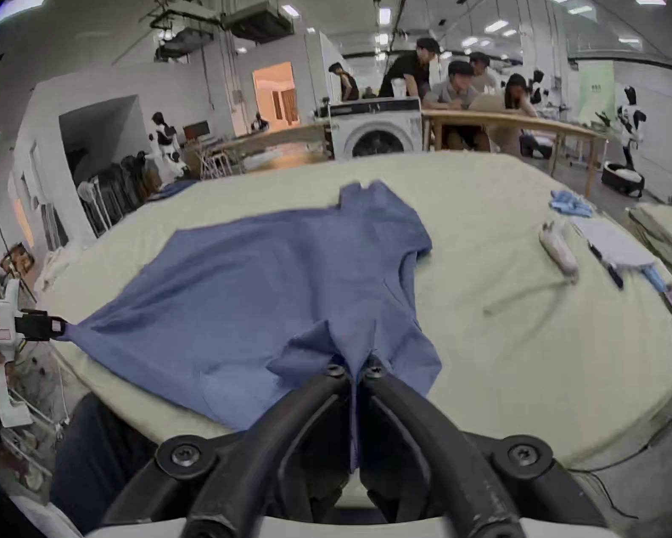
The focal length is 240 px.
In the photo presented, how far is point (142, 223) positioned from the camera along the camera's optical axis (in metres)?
0.805

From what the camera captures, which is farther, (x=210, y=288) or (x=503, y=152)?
(x=503, y=152)

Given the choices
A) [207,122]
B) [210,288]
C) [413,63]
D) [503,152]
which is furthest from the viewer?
[207,122]

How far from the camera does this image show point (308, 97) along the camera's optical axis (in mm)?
5172

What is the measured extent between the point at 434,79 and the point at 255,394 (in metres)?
2.613

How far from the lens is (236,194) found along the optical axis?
2.763 feet

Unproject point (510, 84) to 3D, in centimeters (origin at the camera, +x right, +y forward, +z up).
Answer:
(166.1, 143.4, 176.5)

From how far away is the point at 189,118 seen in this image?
4390mm

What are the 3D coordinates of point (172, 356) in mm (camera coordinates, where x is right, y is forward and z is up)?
(-216, 259, -117)

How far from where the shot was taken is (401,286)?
0.305 m

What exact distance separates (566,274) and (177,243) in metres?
0.832

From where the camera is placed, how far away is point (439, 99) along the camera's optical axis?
1700mm

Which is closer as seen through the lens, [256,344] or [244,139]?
[256,344]

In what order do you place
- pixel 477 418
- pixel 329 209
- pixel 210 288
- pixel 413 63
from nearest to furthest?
1. pixel 477 418
2. pixel 210 288
3. pixel 329 209
4. pixel 413 63

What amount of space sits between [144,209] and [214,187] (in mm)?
444

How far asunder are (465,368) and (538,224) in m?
0.394

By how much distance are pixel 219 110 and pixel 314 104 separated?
2.532 metres

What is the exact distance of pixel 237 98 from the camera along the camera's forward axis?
501.4cm

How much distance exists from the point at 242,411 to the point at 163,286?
319 millimetres

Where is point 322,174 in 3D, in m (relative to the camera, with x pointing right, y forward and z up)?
(-0.055, 0.875, 0.360)

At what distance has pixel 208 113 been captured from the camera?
493.4 centimetres

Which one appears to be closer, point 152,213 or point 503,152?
point 152,213

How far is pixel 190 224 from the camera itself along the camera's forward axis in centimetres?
65.3
